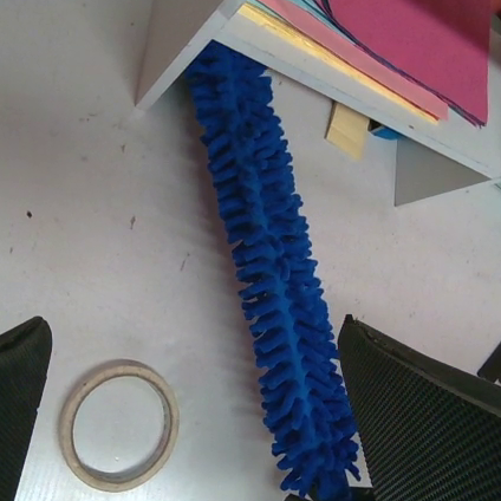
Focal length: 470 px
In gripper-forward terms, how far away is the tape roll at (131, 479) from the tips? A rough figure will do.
Approx. 2 cm.
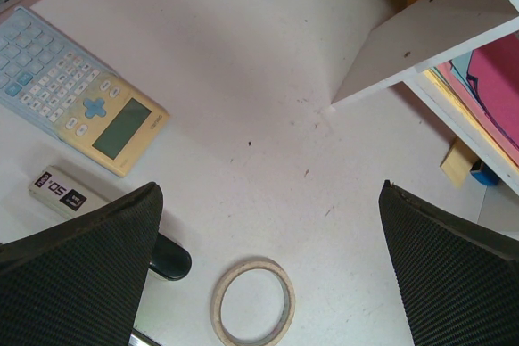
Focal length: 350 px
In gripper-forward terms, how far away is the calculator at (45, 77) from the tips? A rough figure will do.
Approx. 16 cm.
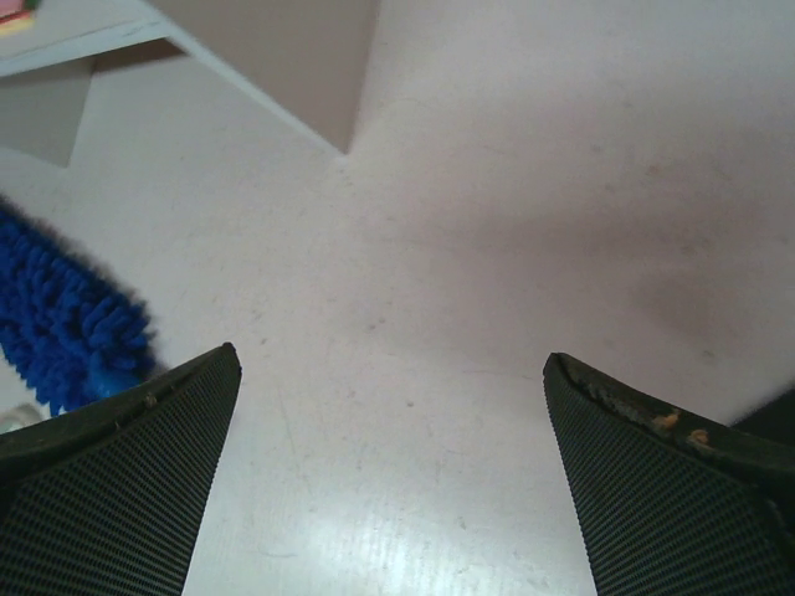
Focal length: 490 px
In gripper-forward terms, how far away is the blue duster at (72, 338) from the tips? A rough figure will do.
Approx. 11 cm.
